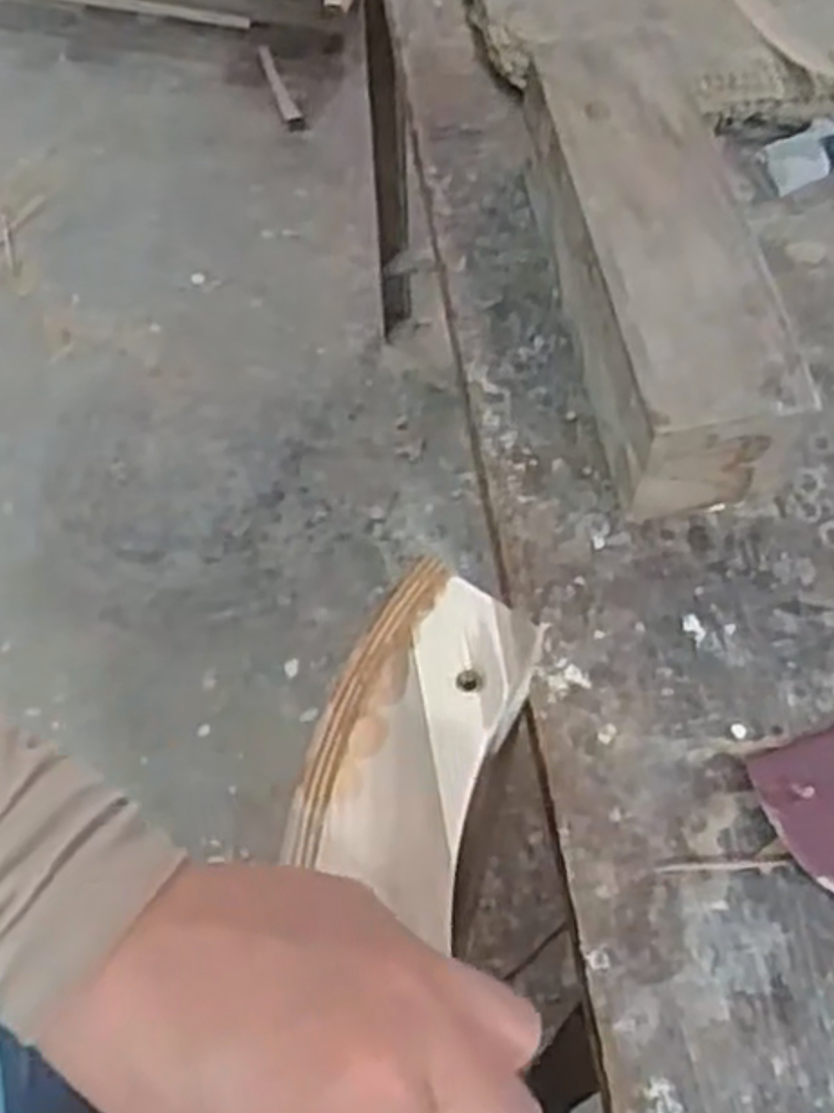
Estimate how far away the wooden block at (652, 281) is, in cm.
48.9
